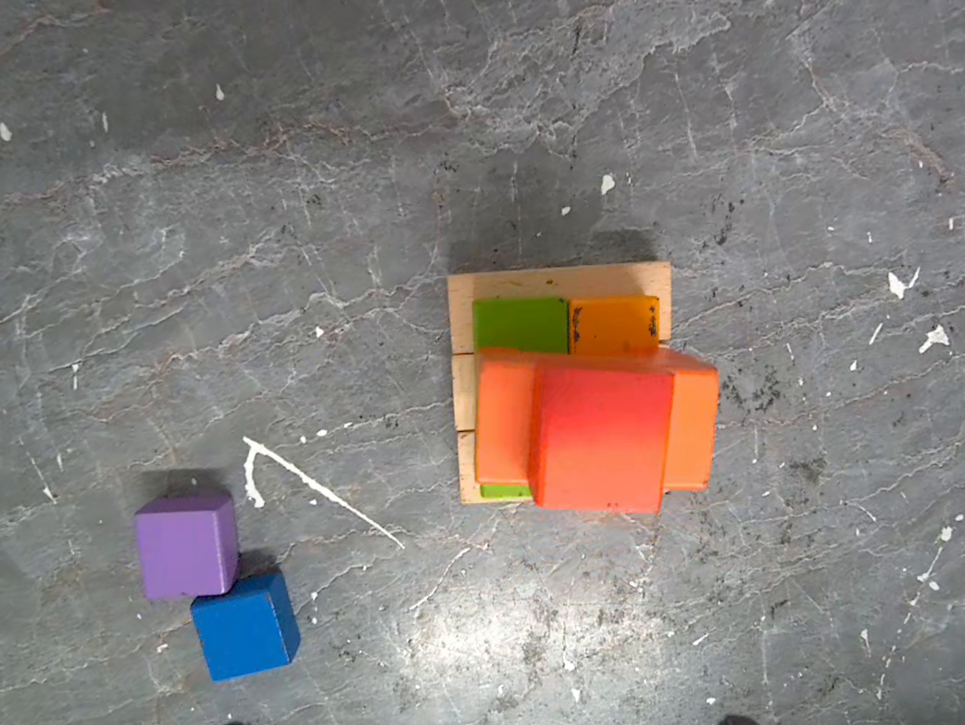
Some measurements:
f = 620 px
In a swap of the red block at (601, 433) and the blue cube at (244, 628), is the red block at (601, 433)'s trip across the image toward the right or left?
left
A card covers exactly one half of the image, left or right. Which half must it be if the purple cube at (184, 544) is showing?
right
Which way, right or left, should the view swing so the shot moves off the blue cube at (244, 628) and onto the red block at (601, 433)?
right
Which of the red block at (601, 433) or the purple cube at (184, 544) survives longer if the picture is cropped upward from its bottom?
the red block
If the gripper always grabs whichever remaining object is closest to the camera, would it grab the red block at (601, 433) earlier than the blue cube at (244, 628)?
yes
